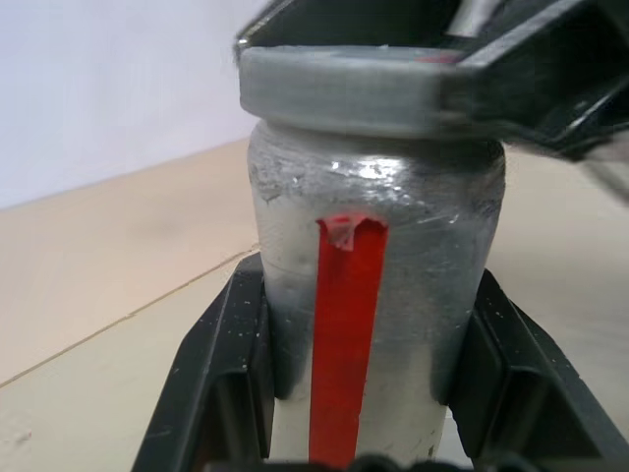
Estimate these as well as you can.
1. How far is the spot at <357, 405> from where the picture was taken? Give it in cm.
~6.8 cm
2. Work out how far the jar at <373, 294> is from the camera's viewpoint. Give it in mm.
~59 mm
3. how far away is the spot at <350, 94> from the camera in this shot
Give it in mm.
~52 mm
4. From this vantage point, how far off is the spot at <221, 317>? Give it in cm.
~6.8 cm
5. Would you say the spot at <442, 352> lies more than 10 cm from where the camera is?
No
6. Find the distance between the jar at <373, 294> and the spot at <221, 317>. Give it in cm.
~2.7 cm
